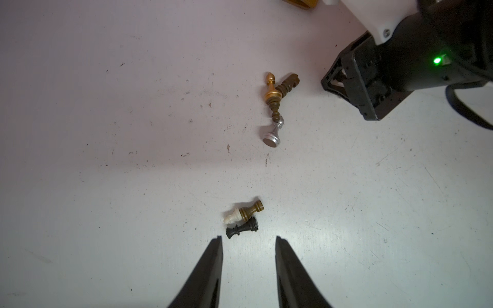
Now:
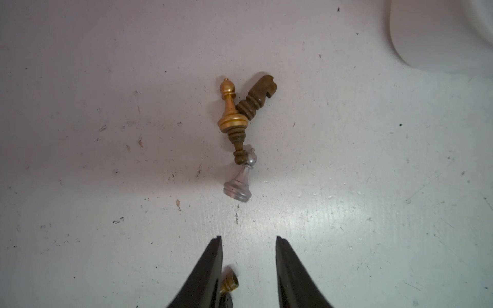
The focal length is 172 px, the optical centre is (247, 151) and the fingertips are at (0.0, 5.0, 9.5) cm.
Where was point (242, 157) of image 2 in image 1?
[277, 116]
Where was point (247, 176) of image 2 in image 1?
[277, 131]
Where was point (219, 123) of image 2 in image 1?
[264, 95]
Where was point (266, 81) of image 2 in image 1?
[294, 76]
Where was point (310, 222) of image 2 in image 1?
[314, 171]
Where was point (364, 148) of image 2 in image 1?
[350, 126]
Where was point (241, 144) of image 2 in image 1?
[276, 109]
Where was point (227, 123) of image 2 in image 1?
[269, 95]
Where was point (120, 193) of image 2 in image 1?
[190, 135]
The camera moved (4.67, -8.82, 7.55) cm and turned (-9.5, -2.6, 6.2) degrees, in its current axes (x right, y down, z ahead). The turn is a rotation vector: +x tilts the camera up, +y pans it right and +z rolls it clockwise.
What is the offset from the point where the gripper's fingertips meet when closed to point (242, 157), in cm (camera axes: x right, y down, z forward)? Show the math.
In image 1: (277, 116)
Lens distortion: small
Corrected for the turn = (277, 116) rotated by (9.5, 2.6, -6.2) degrees = (281, 81)
Parallax in y = 81 - 157 = -76 px
Pixels from centre = 81 - 151 = -70 px
Depth = (focal length * move down - pixels from centre * move ahead) / parallax = (172 * (-8.82) - (-70) * 7.55) / (-76) = (-1517.04 - (-528.5)) / (-76) = -988.54 / (-76) = 13.0 cm
Right of the camera = (x - centre x) * depth / focal length = (242 - 247) * 13.0 / 172 = -0.4 cm
Down from the camera = (y - centre y) * depth / focal length = (157 - 151) * 13.0 / 172 = 0.5 cm
Offset = (right, down, depth) - fingertips = (-0.4, 0.5, 13.0) - (0.0, 5.0, 9.5) = (-0.4, -4.5, 3.5) cm
Between the fingers? no
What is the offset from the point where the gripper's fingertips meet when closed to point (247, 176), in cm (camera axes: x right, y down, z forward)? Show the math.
In image 1: (277, 131)
Lens distortion: small
Corrected for the turn = (277, 131) rotated by (9.5, 2.6, -6.2) degrees = (282, 97)
Parallax in y = 97 - 176 = -79 px
Pixels from centre = 97 - 151 = -54 px
Depth = (focal length * move down - pixels from centre * move ahead) / parallax = (172 * (-8.82) - (-54) * 7.55) / (-79) = (-1517.04 - (-407.7)) / (-79) = -1109.34 / (-79) = 14.0 cm
Right of the camera = (x - centre x) * depth / focal length = (247 - 247) * 14.0 / 172 = 0.0 cm
Down from the camera = (y - centre y) * depth / focal length = (176 - 151) * 14.0 / 172 = 2.0 cm
Offset = (right, down, depth) - fingertips = (0.0, 2.0, 14.0) - (0.0, 5.0, 9.5) = (0.0, -3.0, 4.5) cm
Between the fingers? no
